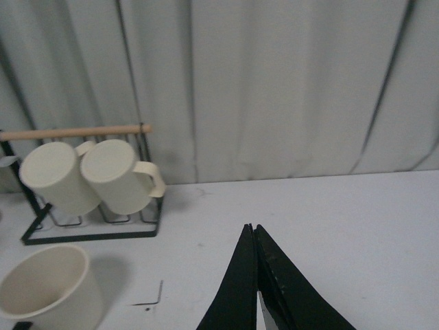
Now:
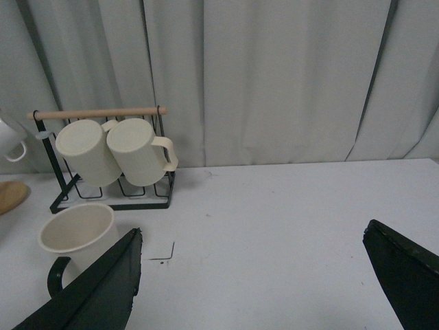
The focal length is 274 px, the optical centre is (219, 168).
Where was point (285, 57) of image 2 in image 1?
[285, 65]
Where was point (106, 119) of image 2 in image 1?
[83, 140]
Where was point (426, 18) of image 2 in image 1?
out of view
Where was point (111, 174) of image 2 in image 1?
[89, 202]
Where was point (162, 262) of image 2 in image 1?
[147, 309]
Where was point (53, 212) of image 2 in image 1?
[25, 244]
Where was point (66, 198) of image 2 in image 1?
[40, 226]
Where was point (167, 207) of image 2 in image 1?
[154, 235]
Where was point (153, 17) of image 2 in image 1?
[132, 21]
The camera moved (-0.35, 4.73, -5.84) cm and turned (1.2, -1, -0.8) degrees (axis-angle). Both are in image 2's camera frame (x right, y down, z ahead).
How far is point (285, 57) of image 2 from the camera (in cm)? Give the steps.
Same point in image 1: (285, 65)
Lens distortion: small
Corrected for the turn = (285, 65) rotated by (-1.2, 1, 0.8) degrees = (291, 72)
Shift in y = 72 − 57 = 15 px
Pixels from centre = 72 − 168 = -96 px
Depth = (focal length × move down − pixels from centre × move ahead) ÷ shift = (274 × 4.73 − (-96) × (-5.84)) ÷ 15 = (1296.02 − 560.64) ÷ 15 = 735.38 ÷ 15 = 49.0 cm
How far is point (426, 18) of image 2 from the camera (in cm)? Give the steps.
Same point in image 1: out of view, so can't triangulate
Estimated depth ≈ 45.7 cm
